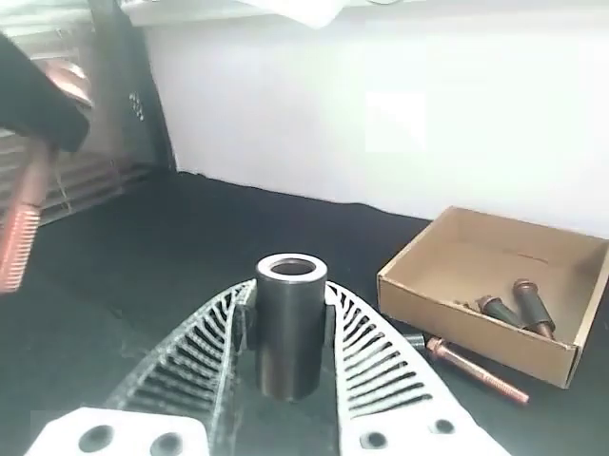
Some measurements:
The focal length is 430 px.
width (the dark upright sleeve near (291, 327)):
2.0 centimeters
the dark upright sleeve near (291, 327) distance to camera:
11.8 centimeters
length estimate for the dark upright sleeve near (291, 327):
4.3 centimeters
